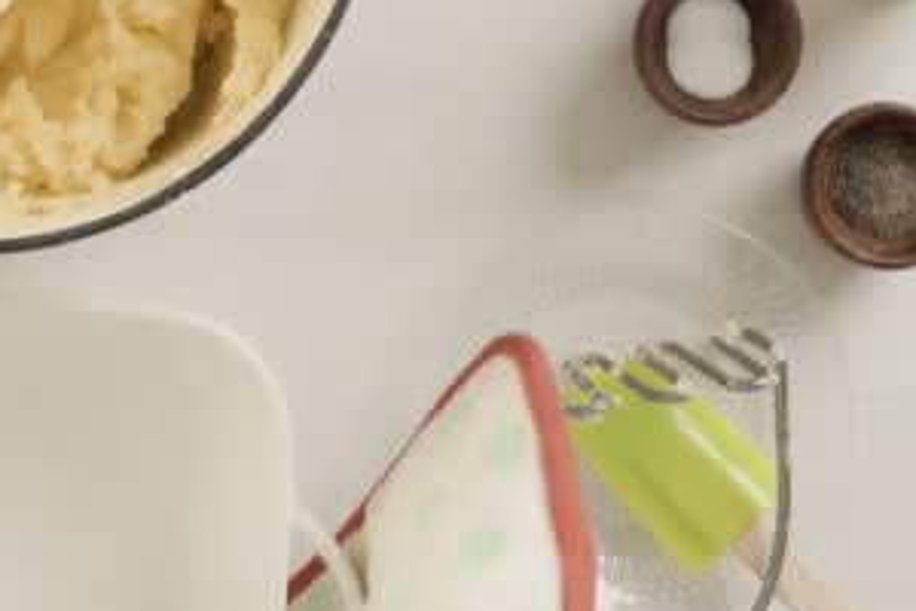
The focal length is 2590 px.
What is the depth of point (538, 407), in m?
0.817
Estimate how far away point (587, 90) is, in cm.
93.8
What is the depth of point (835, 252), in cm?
94.2
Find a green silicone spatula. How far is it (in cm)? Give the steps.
Pixel: (670, 459)
Edges: (575, 365), (743, 536)
Size in pixels = sqrt((743 - 575)**2 + (536 - 365)**2) = 240 px
True size ~ 8.5 cm
Depth = focal length * true size / size in pixels = 2590 * 8.5 / 240 = 91.7 cm
